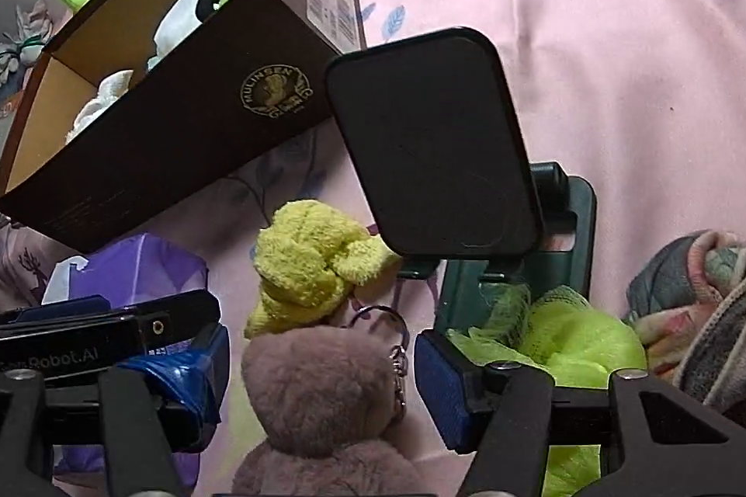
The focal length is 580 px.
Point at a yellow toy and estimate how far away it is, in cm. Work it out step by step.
Pixel: (317, 253)
Endpoints: (269, 227), (332, 310)
Apparent size = sqrt((332 - 269)^2 + (310 - 227)^2) = 104 px
Physical size ≈ 5.3 cm
Distance from the camera = focal length * physical size / apparent size = 580 * 5.3 / 104 = 29.6 cm
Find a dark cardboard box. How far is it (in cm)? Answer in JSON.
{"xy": [239, 88], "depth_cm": 34.6}
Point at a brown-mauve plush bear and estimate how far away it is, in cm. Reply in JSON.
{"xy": [320, 387], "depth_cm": 22.3}
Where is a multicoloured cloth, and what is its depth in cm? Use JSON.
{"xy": [709, 306], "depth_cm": 15.8}
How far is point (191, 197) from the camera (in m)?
0.441
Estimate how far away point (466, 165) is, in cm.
18.9
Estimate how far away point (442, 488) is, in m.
0.222
